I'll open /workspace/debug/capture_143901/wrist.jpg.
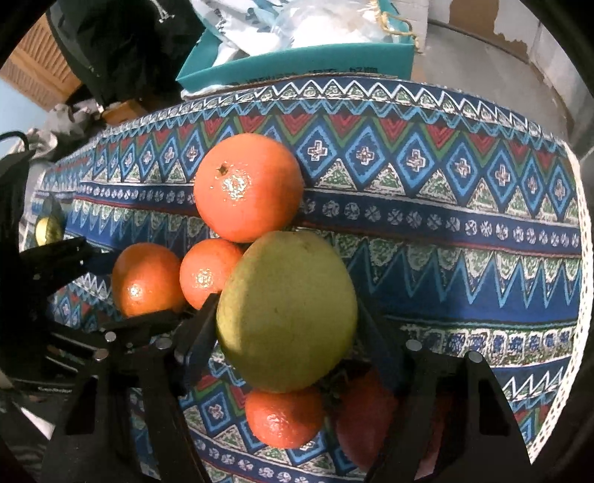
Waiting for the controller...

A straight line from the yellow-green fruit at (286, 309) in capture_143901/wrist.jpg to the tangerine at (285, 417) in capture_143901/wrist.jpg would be 65 mm long.
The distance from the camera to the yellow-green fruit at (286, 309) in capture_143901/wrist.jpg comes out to 83 mm.
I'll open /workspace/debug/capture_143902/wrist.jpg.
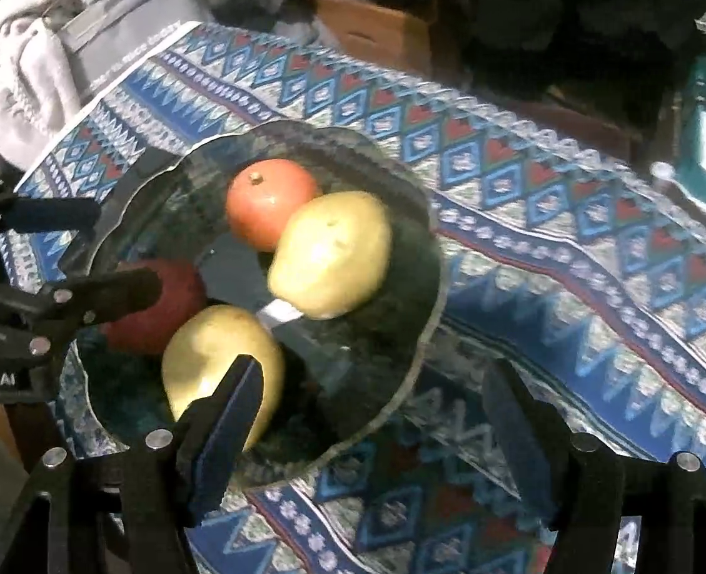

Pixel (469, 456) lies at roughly 170 mm from the camera.
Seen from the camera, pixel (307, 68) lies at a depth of 327 mm.
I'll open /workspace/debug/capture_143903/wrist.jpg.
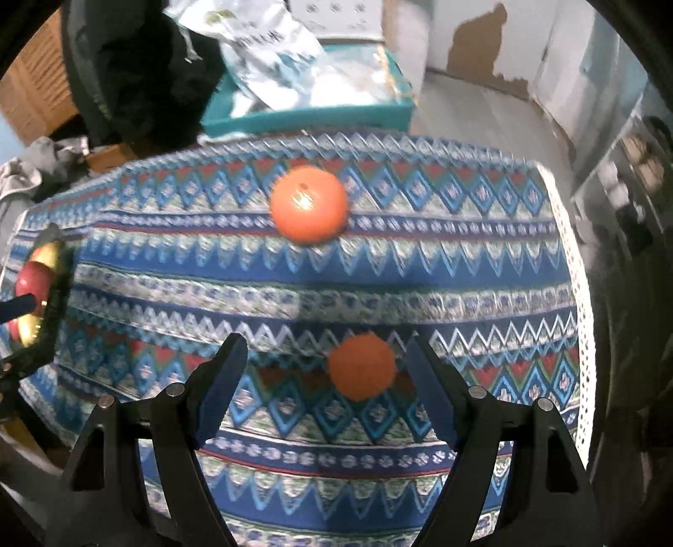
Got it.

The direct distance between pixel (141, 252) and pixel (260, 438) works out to 230 mm.
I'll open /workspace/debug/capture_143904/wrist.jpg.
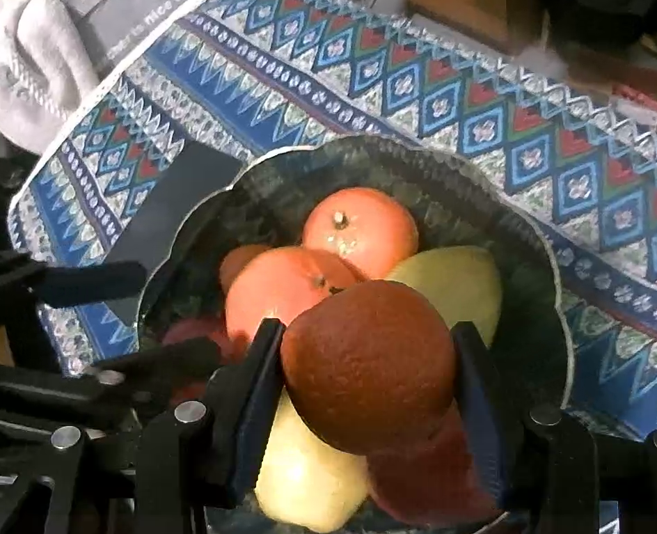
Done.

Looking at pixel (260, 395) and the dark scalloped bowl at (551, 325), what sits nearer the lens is pixel (260, 395).
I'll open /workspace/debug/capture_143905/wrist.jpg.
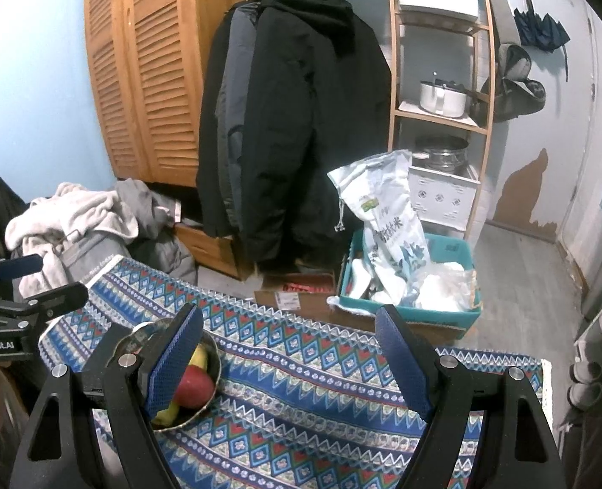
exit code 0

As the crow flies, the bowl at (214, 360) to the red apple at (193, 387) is 87 mm.
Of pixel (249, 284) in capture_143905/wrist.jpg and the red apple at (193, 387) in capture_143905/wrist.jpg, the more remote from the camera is pixel (249, 284) in capture_143905/wrist.jpg.
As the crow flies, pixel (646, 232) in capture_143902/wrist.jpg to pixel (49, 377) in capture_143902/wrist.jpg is 305 mm.
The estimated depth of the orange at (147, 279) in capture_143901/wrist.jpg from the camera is 120 mm.
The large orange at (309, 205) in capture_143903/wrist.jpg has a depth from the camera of 194 mm.
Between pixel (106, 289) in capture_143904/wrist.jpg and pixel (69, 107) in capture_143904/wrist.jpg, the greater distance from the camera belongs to pixel (69, 107) in capture_143904/wrist.jpg.
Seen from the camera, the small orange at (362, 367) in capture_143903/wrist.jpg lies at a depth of 158 mm.
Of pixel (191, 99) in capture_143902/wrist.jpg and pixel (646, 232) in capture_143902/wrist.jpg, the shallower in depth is pixel (646, 232) in capture_143902/wrist.jpg.
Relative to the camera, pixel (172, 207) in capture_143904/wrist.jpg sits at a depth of 333 mm.
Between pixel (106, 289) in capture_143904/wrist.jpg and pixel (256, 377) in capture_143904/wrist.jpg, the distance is 134 mm.
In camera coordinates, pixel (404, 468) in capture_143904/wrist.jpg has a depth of 140 mm.
